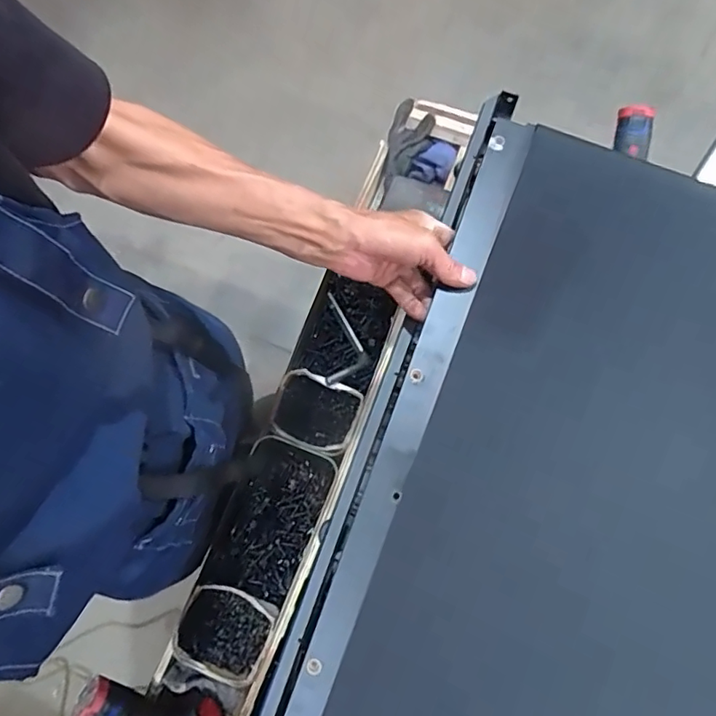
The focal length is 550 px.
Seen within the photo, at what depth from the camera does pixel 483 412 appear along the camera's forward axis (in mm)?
561

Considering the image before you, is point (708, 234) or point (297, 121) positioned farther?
point (297, 121)

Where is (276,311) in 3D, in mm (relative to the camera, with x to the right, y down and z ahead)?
(-218, -125, 1465)

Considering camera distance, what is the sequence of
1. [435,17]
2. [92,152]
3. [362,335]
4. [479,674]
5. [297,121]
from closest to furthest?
[92,152] → [479,674] → [362,335] → [435,17] → [297,121]

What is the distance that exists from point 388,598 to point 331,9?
5.448 feet

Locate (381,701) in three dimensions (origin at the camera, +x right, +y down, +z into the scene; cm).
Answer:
(2.1, 29.7, 47.7)

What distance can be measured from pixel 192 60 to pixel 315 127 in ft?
1.489

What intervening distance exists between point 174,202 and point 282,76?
144.7 centimetres

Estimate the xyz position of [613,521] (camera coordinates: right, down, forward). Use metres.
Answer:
(0.239, 0.152, 0.513)

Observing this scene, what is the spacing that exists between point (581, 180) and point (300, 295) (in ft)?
3.226

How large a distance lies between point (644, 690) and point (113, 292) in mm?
516

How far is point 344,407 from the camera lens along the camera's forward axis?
814 mm

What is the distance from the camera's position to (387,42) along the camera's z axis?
154.9 cm

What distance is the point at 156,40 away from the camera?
1734 millimetres

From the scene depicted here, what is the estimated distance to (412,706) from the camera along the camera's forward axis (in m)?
0.475

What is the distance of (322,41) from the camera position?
5.216ft

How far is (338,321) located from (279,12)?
1.236 metres

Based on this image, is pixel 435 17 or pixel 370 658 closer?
pixel 370 658

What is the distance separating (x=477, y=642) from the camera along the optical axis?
0.501 meters

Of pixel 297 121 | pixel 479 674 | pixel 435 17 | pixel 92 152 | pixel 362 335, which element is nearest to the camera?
pixel 92 152

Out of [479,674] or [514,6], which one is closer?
[479,674]

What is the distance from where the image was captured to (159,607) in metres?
1.315

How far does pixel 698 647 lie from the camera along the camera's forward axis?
45.8cm
